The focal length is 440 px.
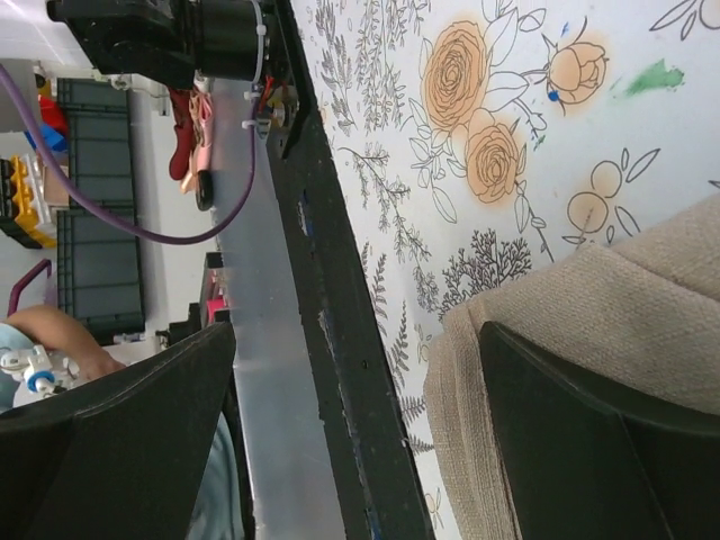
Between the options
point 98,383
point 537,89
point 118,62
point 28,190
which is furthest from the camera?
point 28,190

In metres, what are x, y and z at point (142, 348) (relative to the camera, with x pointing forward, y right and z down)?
(0.969, -0.481, 0.161)

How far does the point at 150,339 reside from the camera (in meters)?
1.007

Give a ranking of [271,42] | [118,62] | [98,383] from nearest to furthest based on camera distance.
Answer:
[98,383], [118,62], [271,42]

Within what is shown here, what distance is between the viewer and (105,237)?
210.0 centimetres

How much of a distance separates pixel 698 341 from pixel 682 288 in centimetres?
1.1

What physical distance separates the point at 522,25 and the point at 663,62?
0.050 m

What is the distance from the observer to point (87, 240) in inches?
81.19

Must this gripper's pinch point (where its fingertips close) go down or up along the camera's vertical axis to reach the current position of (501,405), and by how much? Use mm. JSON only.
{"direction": "down", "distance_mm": 18}

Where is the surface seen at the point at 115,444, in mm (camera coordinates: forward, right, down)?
(77, -43, 30)

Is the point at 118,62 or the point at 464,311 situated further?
the point at 118,62

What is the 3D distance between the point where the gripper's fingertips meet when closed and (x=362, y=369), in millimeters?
125

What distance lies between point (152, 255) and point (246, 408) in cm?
181.6

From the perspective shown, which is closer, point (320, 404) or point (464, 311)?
point (464, 311)

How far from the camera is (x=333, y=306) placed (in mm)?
303

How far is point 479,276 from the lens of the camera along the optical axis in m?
0.165

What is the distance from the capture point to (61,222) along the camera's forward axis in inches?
80.09

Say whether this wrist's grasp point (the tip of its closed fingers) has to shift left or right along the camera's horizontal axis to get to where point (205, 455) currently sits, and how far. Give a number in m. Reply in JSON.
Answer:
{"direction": "left", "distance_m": 0.041}

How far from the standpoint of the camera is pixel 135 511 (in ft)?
0.276

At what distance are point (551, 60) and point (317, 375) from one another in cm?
27.0

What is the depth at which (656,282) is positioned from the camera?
94mm

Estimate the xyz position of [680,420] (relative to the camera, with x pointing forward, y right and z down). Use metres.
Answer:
(0.068, 0.050, 0.023)

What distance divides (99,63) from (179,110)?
0.484 m

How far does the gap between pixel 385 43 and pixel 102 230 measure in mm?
2273

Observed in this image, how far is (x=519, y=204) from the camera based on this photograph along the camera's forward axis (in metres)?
0.144

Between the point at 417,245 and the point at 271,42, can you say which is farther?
the point at 271,42

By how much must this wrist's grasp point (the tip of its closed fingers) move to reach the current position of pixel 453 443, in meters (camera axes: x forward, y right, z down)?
(-0.002, 0.033, 0.037)
